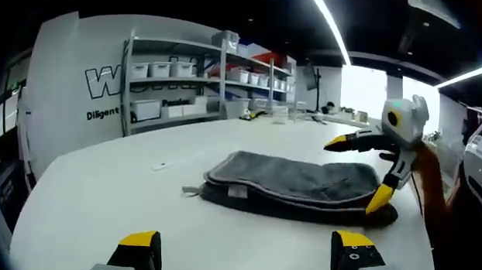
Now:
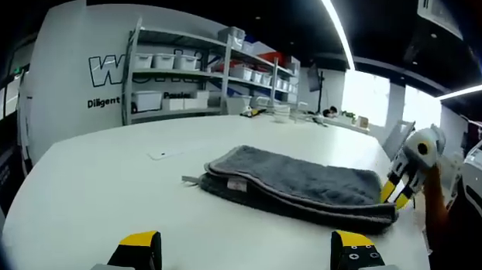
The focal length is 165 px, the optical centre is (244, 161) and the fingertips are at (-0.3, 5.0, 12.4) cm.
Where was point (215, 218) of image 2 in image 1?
[215, 226]
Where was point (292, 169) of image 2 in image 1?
[290, 171]
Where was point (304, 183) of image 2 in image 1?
[303, 184]
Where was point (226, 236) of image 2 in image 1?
[227, 243]
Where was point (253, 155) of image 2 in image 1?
[250, 160]
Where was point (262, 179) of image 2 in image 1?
[262, 184]
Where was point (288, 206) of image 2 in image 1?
[290, 208]
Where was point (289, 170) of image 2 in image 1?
[287, 172]
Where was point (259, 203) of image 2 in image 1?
[261, 208]
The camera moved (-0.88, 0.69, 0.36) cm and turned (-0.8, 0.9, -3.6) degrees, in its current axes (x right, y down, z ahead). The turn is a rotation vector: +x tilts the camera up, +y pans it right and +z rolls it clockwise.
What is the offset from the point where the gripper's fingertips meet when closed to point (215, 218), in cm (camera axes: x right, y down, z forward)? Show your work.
Same point in image 1: (215, 226)
Lens distortion: small
With the camera's turn undone = (215, 226) rotated by (0.8, -0.9, 3.6) degrees = (209, 222)
Parallax in x = 209 - 215 = -6 px, too small to triangulate
Depth by eye ≈ 19.9 cm
Right of the camera ≈ -3.8 cm
Down from the camera ≈ 7.3 cm
Offset = (right, down, depth) - fingertips = (-3.8, 7.3, 19.9) - (-0.3, 5.0, 12.4) = (-3.5, 2.3, 7.5) cm
Between the fingers? no
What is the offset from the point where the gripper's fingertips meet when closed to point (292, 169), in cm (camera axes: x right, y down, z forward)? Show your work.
Same point in image 1: (290, 171)
Lens distortion: small
With the camera's turn undone = (290, 171) rotated by (0.8, -0.9, 3.6) degrees = (287, 171)
Parallax in x = 287 - 292 = -5 px, too small to triangulate
Depth by eye ≈ 30.1 cm
Right of the camera ≈ 9.0 cm
Down from the camera ≈ 1.5 cm
Offset = (right, down, depth) - fingertips = (9.0, 1.5, 30.1) - (-0.3, 5.0, 12.4) = (9.3, -3.5, 17.7) cm
Between the fingers? no
